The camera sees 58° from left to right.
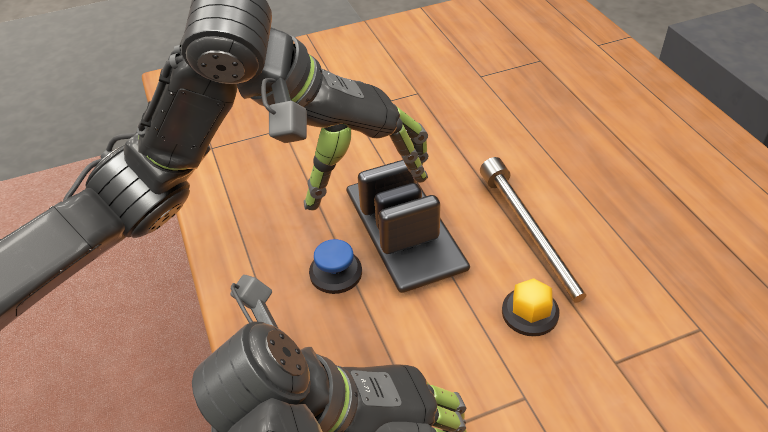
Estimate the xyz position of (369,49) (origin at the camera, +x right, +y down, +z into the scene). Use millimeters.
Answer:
(-29, -337, 1406)

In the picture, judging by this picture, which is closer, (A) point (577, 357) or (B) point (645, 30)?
(A) point (577, 357)

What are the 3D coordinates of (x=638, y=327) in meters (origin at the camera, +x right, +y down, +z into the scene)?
(0.336, 0.147, 0.916)

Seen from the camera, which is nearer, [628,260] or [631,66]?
[628,260]

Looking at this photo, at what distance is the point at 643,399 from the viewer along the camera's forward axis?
0.843m

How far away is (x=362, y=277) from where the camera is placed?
0.993 m

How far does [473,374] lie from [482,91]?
23.77 inches

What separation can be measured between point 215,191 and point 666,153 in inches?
29.38

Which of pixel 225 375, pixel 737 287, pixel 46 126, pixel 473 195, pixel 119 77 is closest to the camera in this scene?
pixel 225 375

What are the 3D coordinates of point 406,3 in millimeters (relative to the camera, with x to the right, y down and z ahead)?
(98, -929, 3037)

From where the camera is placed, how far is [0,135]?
2.460 metres

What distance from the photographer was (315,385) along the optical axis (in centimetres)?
50.4

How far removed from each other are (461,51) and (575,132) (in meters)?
0.317

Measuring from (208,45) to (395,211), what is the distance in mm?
459

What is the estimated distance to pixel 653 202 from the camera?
1075 mm

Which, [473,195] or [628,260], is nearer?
[628,260]

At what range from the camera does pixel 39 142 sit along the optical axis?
7.953 feet

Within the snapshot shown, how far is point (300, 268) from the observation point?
100.9cm

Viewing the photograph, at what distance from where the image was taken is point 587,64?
1.341 meters

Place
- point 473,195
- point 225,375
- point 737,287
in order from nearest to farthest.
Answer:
point 225,375 < point 737,287 < point 473,195

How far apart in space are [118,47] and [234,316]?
223.9 centimetres

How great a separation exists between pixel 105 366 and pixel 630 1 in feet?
8.221

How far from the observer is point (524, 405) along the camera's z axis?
2.768 ft
